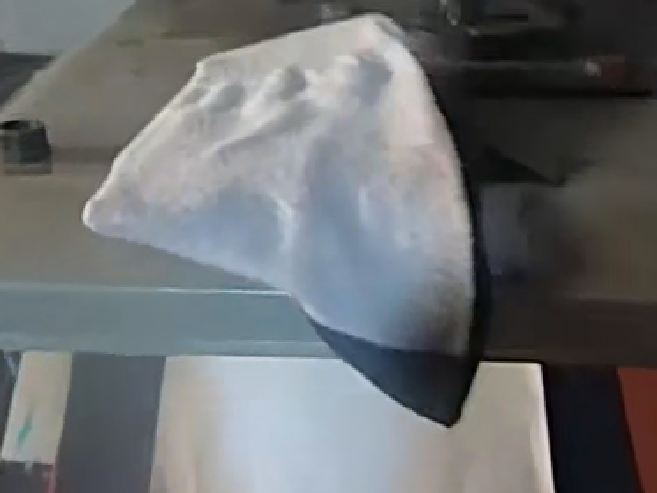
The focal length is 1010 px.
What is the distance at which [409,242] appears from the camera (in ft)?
0.88

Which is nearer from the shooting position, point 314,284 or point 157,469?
point 314,284

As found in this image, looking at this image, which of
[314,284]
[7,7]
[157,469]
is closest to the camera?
[314,284]

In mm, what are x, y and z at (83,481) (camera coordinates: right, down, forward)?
(-126, 121, 521)

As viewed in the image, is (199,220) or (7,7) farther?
(7,7)

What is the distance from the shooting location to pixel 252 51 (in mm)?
366

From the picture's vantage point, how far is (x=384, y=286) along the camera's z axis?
26.4 centimetres

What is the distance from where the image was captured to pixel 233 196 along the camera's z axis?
27.1 centimetres

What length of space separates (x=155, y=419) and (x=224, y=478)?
0.157ft

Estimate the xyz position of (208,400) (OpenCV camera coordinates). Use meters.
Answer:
(-0.065, 0.083, 0.545)

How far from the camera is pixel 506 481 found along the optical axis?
534 millimetres

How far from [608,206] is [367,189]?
6.7cm

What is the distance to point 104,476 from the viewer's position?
0.52m

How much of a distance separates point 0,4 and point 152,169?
0.77 meters

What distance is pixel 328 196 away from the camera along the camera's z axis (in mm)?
274

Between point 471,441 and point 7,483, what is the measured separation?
0.33m

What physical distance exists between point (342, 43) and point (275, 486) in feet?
0.87

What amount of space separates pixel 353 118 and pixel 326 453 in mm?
272

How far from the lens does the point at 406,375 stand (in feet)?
0.87

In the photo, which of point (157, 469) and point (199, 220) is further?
point (157, 469)

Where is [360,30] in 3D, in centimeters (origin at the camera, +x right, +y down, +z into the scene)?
(1.1, -7.7, 35.8)

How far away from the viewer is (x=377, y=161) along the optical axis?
28.5 cm

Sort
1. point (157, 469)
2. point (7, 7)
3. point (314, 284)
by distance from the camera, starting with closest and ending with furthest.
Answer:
point (314, 284) → point (157, 469) → point (7, 7)
